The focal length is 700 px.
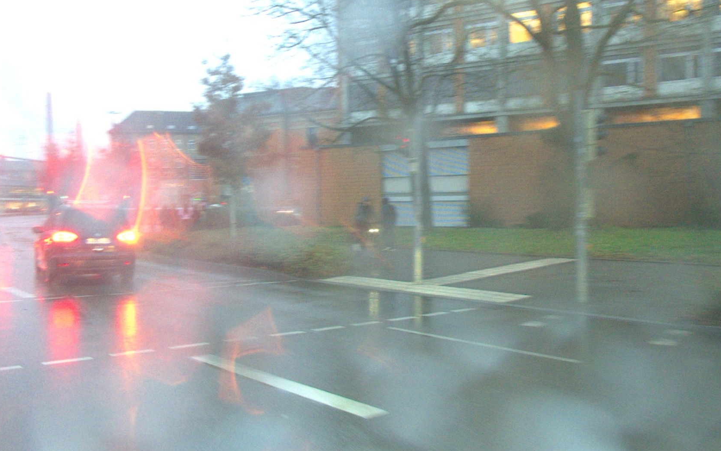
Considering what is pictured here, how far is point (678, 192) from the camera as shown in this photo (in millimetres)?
31884

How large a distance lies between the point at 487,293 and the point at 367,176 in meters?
29.2

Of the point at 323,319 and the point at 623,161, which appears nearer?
the point at 323,319

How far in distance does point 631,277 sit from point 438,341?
24.1 ft

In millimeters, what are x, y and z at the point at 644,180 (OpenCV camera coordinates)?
(13426, -2011, 32567)

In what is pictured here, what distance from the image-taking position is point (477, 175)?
37852 mm

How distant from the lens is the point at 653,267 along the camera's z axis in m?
15.5

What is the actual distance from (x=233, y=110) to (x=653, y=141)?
21.0 metres

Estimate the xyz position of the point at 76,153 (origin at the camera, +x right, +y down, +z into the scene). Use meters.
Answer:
(-16.69, -4.04, 41.40)

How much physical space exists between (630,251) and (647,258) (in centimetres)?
126

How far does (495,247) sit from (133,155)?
1674 centimetres

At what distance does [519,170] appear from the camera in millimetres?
36412

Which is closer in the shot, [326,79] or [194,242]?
[194,242]

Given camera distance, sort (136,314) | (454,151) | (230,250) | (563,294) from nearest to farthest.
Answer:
(563,294), (136,314), (230,250), (454,151)

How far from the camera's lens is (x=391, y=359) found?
758 centimetres

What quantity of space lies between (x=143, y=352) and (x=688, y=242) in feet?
55.7

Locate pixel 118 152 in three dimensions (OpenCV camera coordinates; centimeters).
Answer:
(-1077, -308, 3126)

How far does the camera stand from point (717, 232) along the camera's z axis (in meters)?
24.9

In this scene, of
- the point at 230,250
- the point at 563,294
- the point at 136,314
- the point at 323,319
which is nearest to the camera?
the point at 323,319

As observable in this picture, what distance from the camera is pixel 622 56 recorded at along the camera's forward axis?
20817mm

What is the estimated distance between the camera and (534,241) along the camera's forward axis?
73.0 feet

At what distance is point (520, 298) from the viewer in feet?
41.6

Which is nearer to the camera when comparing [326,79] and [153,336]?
[153,336]
